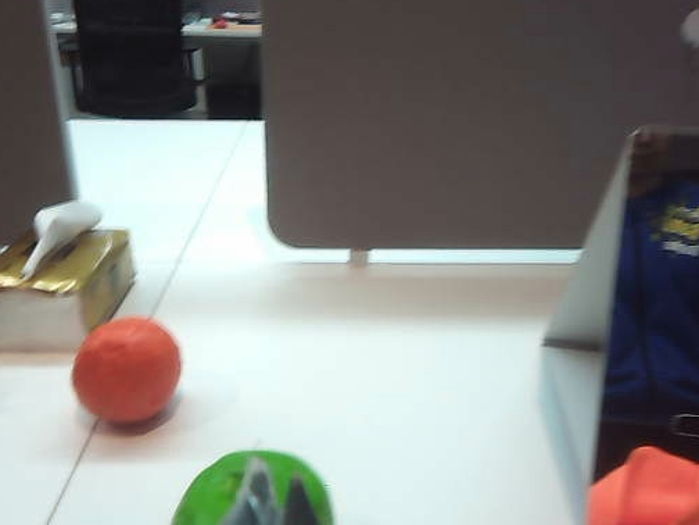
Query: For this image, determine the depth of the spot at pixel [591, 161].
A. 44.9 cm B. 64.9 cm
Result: B.
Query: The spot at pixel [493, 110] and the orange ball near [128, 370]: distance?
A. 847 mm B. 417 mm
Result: B.
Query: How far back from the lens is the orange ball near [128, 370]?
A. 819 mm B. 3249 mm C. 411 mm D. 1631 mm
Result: C.
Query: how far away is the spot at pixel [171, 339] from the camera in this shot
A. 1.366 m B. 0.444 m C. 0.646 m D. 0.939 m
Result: B.
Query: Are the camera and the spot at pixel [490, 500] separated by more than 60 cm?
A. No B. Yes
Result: A.
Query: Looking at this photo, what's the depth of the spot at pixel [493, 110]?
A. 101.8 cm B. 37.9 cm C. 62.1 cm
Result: C.
